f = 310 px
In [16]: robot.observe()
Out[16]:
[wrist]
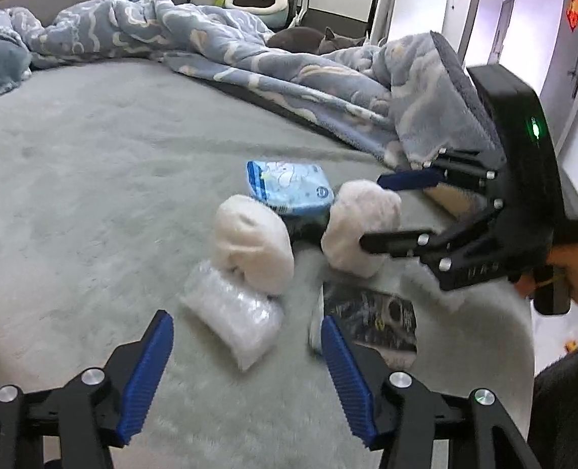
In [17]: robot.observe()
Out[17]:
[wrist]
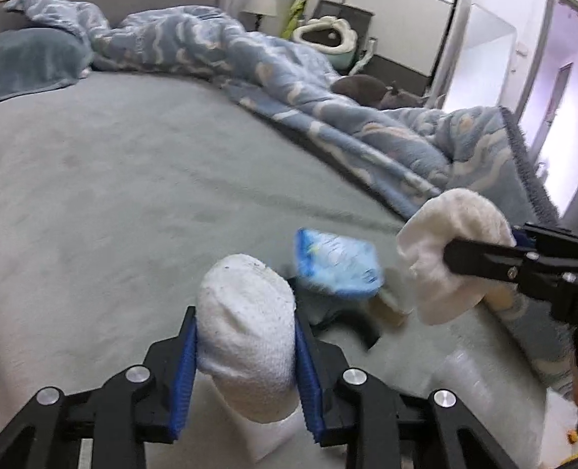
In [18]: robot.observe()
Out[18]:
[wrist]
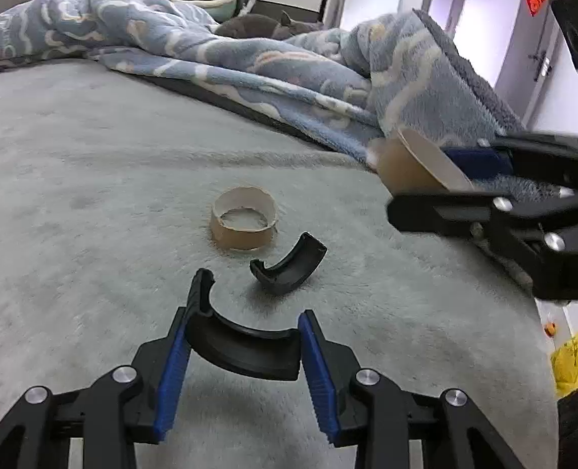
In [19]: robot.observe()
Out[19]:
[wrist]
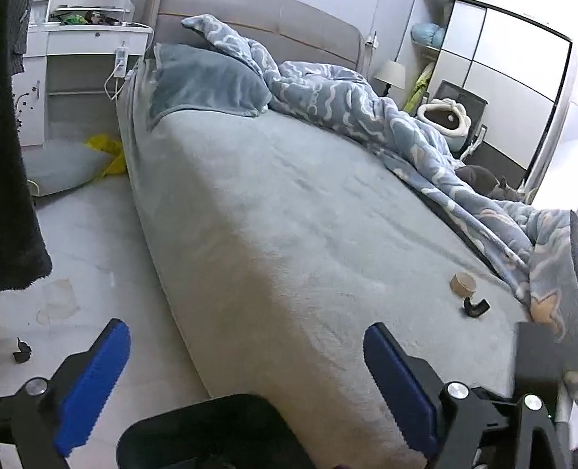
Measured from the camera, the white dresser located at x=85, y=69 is 1177 mm away.
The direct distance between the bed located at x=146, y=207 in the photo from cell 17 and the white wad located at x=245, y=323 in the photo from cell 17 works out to 248 mm.
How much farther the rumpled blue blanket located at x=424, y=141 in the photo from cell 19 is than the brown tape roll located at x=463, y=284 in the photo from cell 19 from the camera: 403 mm.
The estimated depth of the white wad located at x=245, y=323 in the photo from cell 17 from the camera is 98 mm.
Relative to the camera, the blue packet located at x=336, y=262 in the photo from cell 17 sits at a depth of 258 mm.
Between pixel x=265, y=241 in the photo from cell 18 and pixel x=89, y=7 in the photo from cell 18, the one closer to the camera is pixel x=265, y=241 in the photo from cell 18.
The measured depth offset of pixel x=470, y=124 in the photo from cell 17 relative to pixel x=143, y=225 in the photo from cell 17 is 99 mm.
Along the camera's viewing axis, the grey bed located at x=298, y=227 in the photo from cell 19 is 464 mm out.
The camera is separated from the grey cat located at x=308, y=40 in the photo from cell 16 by 735 mm.
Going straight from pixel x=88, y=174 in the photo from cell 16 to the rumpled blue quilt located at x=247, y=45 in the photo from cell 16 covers 440 mm.
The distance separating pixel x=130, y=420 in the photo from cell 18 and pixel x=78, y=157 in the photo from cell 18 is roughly 279 mm.
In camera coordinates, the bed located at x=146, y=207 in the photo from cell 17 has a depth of 299 mm.
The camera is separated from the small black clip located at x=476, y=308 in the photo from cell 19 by 402 mm.
